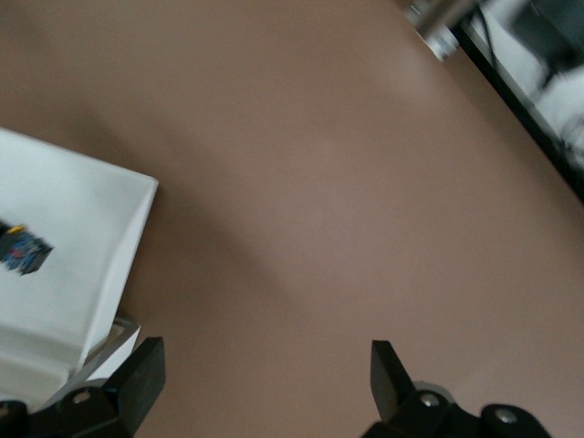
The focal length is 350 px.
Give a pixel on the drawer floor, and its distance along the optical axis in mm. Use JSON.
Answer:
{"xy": [73, 274], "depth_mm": 405}

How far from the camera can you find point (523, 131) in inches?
20.12

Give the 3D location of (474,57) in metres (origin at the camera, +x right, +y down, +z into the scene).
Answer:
(0.255, -0.231, 0.497)

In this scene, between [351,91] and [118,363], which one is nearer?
[118,363]

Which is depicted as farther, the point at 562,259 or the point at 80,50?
the point at 562,259

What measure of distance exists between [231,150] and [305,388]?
35.6 centimetres

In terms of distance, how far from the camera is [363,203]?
501 millimetres

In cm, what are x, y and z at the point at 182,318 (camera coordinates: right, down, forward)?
(-15.6, 13.7, 49.2)

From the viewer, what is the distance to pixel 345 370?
512 mm

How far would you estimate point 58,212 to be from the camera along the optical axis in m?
0.403

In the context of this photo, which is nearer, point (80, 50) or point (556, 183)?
point (80, 50)

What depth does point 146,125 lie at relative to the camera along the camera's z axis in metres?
0.474

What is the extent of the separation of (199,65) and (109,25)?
0.127 m

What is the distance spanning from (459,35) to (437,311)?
39.4cm

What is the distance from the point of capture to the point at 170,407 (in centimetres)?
49.8

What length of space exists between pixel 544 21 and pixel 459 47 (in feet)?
0.323

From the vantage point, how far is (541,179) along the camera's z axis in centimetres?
51.7

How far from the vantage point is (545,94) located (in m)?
0.487
